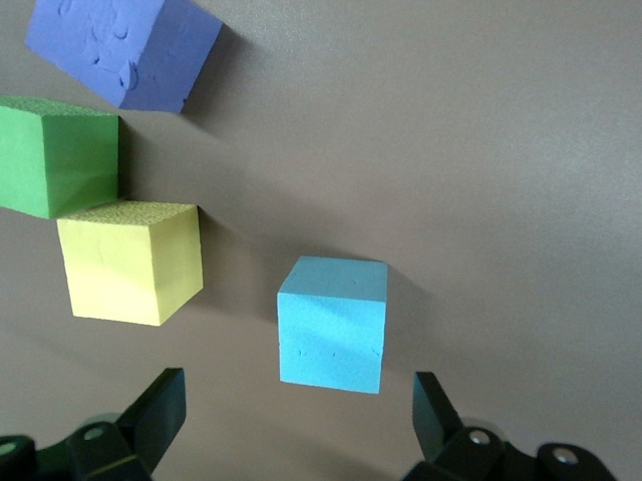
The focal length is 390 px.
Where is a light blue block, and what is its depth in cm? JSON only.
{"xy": [334, 322], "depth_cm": 21.2}
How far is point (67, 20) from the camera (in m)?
0.189
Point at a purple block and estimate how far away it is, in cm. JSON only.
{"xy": [124, 45], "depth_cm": 18.7}
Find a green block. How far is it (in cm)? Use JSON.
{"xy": [55, 154], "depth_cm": 22.1}
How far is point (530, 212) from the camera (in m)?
0.234
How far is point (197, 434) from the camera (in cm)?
33.8
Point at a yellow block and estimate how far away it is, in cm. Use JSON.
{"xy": [130, 261], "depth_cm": 22.5}
